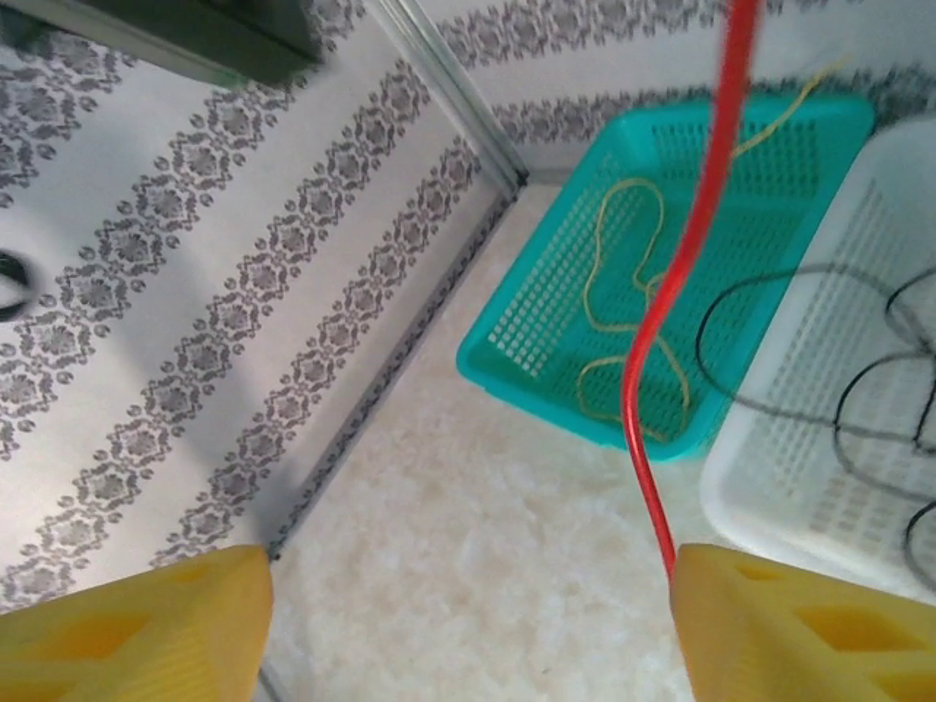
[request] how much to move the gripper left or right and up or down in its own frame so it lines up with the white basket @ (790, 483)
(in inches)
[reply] The in-plane displacement from the gripper axis to the white basket @ (790, 483) amounts to 9.3 in right and 7.6 in down.
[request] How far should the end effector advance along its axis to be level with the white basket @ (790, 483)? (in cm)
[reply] Depth-wise, along the approach, the white basket @ (790, 483) lies in front of the fingers by 26.7 cm.
